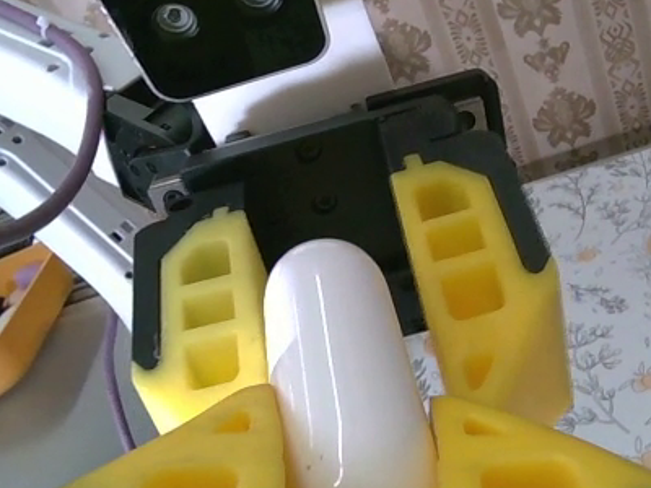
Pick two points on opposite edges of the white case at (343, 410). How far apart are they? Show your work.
Physical size ~ 1.8 cm
Endpoints: (282, 417), (423, 403)
Apparent size = sqrt((423 - 282)**2 + (417 - 403)**2) = 142 px
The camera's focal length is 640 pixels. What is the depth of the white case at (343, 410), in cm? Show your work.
Depth = focal length * physical size / apparent size = 640 * 1.8 / 142 = 8.1 cm
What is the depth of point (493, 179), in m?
0.133
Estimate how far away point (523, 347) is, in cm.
10.7
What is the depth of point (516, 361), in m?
0.106
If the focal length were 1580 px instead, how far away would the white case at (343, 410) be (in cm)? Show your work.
Depth = focal length * physical size / apparent size = 1580 * 1.8 / 142 = 20.0 cm
